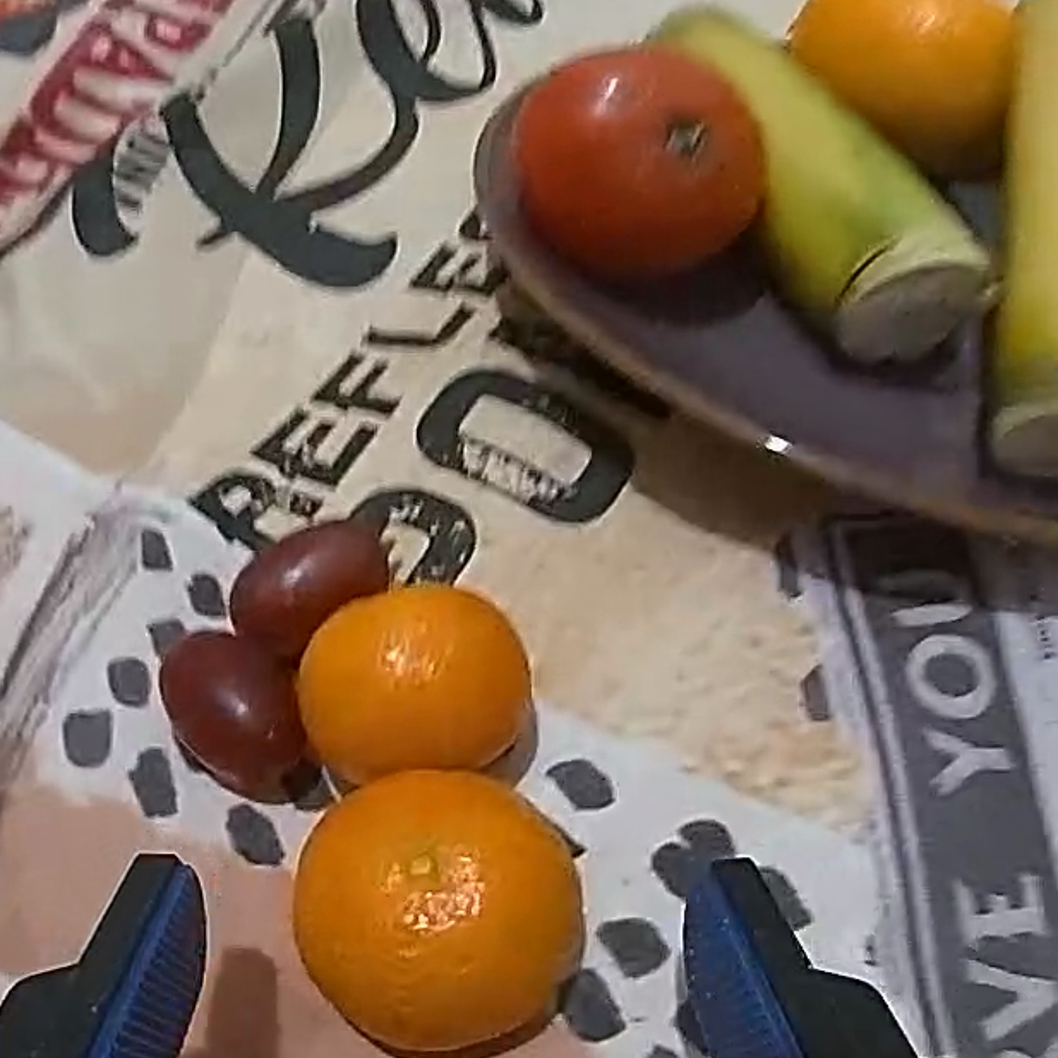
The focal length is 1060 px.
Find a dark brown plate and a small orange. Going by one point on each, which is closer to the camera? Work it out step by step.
Dark brown plate: at (710, 338), depth ≈ 19.7 cm
Small orange: at (434, 887), depth ≈ 12.4 cm
Depths: 12.4 < 19.7
Answer: small orange
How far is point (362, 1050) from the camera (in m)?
0.14
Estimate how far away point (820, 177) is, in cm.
18.2
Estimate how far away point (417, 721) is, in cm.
14.4
